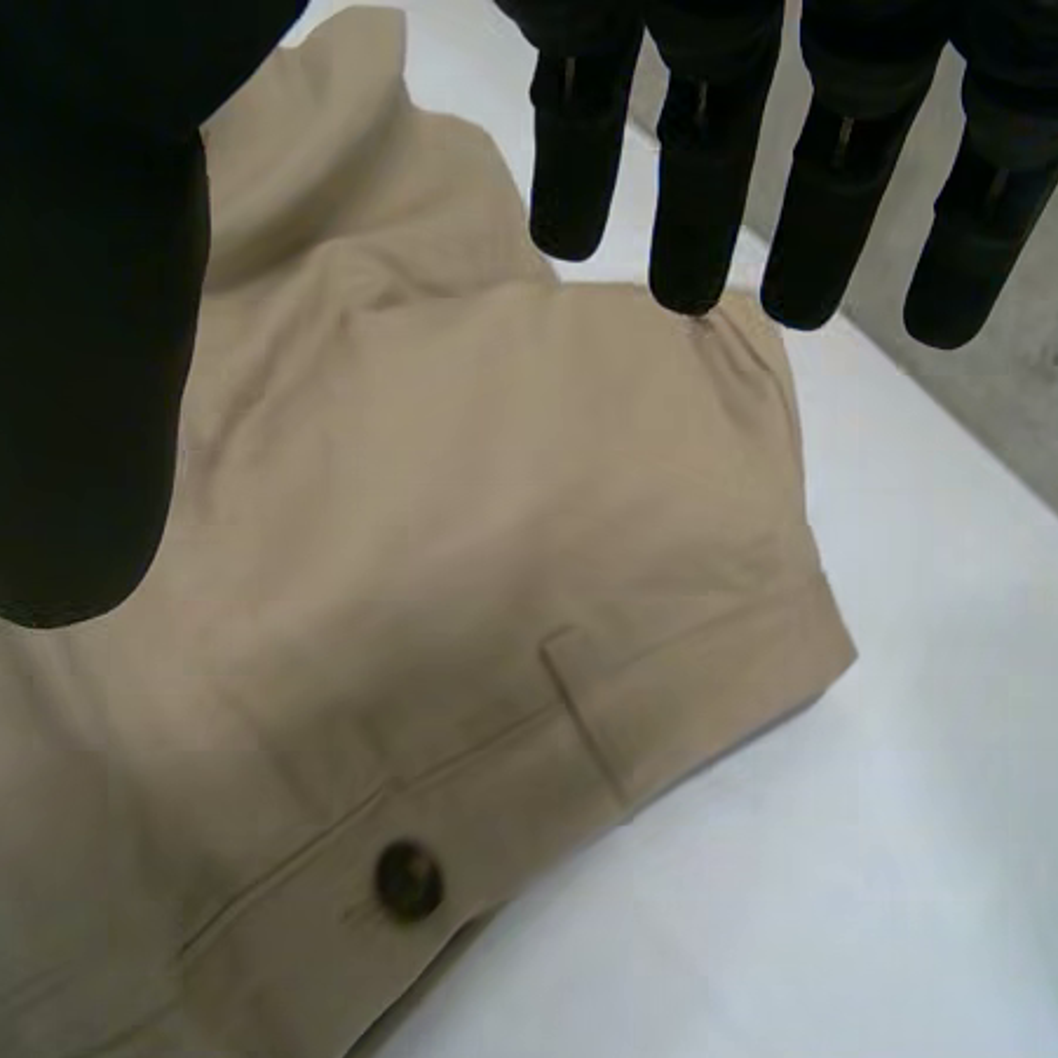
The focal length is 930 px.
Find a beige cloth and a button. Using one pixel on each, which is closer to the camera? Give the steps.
Beige cloth: at (482, 580), depth ≈ 31.9 cm
Button: at (409, 880), depth ≈ 24.3 cm
Comparison: 24.3 < 31.9
Closer: button
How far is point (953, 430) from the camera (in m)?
0.68
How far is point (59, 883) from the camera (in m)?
0.20
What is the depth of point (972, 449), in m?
0.68
